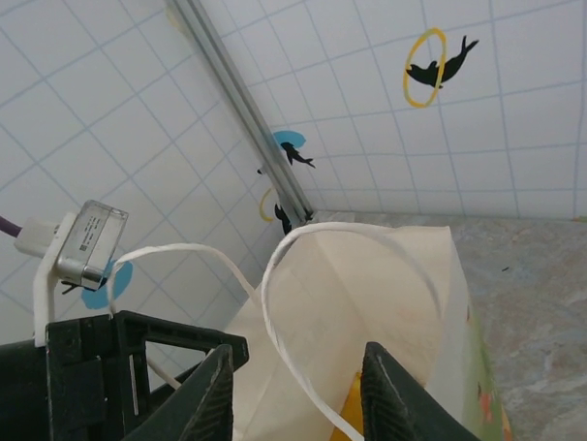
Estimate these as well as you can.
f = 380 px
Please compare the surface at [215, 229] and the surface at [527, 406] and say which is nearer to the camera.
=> the surface at [527, 406]
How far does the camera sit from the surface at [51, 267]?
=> approximately 0.193 m
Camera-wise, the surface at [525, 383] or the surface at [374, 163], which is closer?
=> the surface at [525, 383]
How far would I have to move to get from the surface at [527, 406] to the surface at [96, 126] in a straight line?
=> approximately 0.616 m
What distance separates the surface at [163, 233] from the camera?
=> approximately 0.609 m
